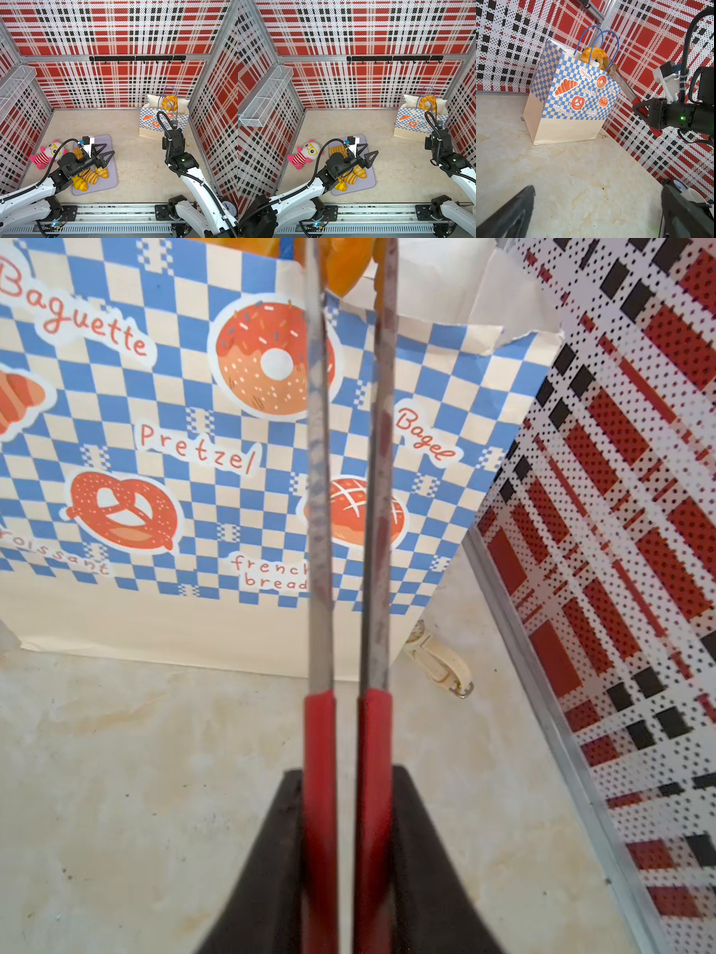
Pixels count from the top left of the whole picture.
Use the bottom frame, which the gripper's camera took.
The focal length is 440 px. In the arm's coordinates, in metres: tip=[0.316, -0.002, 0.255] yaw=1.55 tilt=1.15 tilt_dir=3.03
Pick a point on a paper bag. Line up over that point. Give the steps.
Paper bag: pixel (116, 409)
Spot straight below the gripper: (271, 887)
Offset right in the picture ≈ -0.087 m
Offset up in the picture ≈ 0.130 m
Picture right, in the arm's axes = (cos(yaw), sin(yaw)) = (cos(1.55), sin(1.55)) = (0.021, 1.000)
Picture up, in the arm's axes = (-sin(yaw), cos(yaw)) = (-1.000, 0.021)
Move = offset right × picture right + offset up × picture up = -0.087 × (0.021, 1.000) + 0.130 × (-1.000, 0.021) = (-0.132, -0.084) m
Target = tip + move = (0.316, -0.002) + (-0.132, -0.084) = (0.184, -0.086) m
Length of the move = √((-0.132)² + (-0.084)²) = 0.156 m
Lined up already (within 0.02 m)? 0.156 ≥ 0.02, so no
